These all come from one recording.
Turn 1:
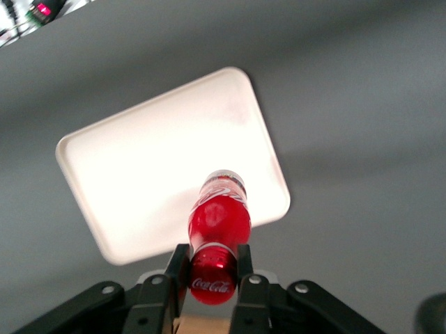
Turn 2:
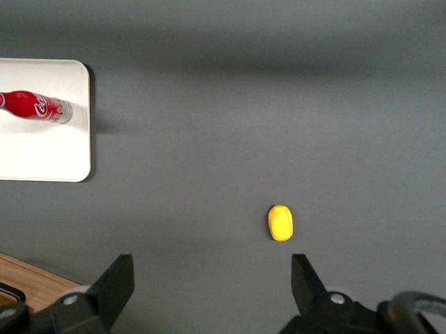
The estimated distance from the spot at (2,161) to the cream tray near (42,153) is 9.2 centimeters.
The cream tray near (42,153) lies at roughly 59.1 centimeters from the camera.
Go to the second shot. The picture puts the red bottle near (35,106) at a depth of 47.4 centimeters.
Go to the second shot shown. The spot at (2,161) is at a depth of 59.3 centimeters.
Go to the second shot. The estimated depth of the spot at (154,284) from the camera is 61.8 centimeters.
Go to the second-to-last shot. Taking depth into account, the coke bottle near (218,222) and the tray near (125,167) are 35.6 centimeters apart.
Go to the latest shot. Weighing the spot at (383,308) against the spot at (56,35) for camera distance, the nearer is the spot at (383,308).
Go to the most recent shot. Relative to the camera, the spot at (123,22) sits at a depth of 56.6 centimeters.
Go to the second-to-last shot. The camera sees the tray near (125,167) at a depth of 48.1 centimeters.
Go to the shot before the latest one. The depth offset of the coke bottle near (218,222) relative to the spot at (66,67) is -28.2 centimeters.
